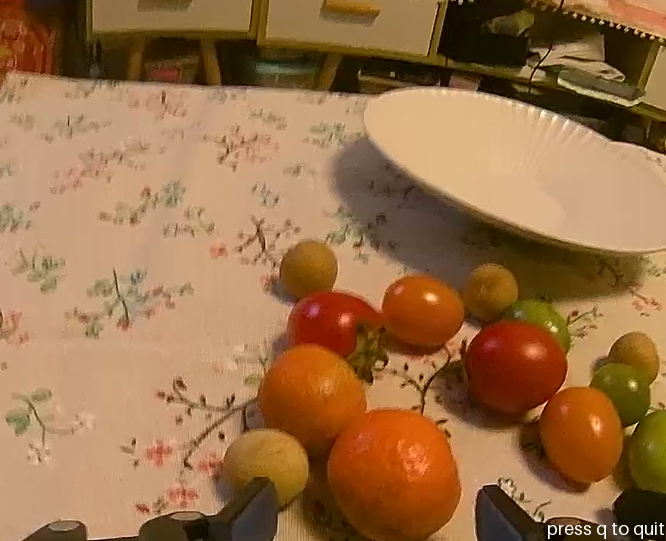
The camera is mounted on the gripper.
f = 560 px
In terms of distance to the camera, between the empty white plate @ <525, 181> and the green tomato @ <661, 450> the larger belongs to the empty white plate.
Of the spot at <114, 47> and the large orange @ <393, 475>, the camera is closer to the large orange @ <393, 475>.
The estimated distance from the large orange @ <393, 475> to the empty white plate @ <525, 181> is 280 millimeters.
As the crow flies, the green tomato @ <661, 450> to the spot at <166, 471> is 182 millimeters.
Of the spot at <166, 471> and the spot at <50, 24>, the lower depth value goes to the spot at <166, 471>.
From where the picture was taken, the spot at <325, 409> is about 173 millimeters away.
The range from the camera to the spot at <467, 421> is 208 millimeters.
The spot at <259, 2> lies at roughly 1103 millimeters from the camera.
